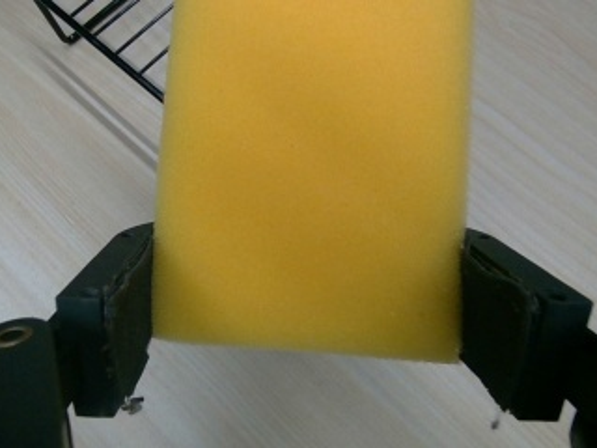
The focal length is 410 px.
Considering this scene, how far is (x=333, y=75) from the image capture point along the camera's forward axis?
3.46 inches

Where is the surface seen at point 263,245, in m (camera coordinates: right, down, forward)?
(-0.008, 0.005, 0.087)

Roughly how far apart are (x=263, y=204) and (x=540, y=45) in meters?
0.27

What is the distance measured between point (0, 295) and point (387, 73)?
212 millimetres

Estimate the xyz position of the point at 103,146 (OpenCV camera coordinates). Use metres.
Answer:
(-0.111, -0.044, 0.222)

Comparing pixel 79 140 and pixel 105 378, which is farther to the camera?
pixel 79 140

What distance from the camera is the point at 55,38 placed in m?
0.24

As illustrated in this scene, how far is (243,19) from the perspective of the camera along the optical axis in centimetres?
8.7

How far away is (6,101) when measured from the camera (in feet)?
0.73

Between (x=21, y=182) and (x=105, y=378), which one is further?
(x=21, y=182)

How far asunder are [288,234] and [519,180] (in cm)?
20.7

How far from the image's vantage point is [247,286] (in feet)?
0.28

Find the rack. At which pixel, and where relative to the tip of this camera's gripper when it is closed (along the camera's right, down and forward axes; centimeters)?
[112, 32], offset (-11.5, -12.6, 13.0)

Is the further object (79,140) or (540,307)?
(79,140)

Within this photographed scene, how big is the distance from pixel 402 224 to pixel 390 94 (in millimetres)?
28

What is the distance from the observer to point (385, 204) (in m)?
0.09

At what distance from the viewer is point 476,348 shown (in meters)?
0.08

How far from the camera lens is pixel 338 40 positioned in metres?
0.09

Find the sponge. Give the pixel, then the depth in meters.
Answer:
[314,168], 0.087 meters
